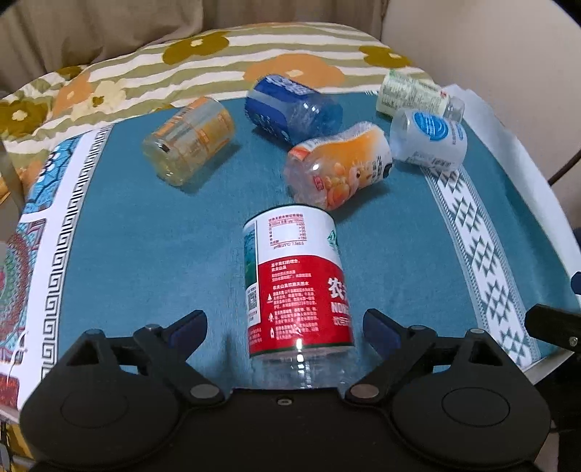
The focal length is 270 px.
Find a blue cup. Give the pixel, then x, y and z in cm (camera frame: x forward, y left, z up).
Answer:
(292, 109), at (22.6, -0.7, 13.2)

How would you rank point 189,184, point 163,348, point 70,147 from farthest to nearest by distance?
point 70,147, point 189,184, point 163,348

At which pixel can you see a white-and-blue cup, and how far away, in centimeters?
[430, 140], 22.0 centimeters

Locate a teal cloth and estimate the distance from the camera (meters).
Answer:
(163,254), 0.222 meters

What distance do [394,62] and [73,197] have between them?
3.196 ft

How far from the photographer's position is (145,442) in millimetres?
39

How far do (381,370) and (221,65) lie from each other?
0.906 meters

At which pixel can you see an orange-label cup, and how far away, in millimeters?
(338, 169), 191 millimeters

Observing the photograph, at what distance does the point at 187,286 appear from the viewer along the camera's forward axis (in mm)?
210

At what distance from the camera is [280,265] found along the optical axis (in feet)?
0.494

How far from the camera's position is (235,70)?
2.211 feet

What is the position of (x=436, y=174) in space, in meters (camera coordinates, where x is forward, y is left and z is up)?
(0.263, -0.171, 0.088)

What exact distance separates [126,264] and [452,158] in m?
0.336

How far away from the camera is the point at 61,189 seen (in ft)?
0.849

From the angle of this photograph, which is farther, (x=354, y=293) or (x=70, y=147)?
(x=70, y=147)

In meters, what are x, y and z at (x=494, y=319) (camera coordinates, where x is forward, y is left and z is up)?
(0.192, -0.197, -0.063)

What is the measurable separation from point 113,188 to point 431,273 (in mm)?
337

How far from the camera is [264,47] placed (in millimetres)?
736

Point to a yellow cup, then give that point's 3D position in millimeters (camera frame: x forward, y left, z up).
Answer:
(189,142), at (216, 84, 97)

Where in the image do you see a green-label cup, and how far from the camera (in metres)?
(418, 94), 0.251 metres

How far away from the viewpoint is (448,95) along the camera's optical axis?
0.805ft

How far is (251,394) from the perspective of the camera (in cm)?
6.1
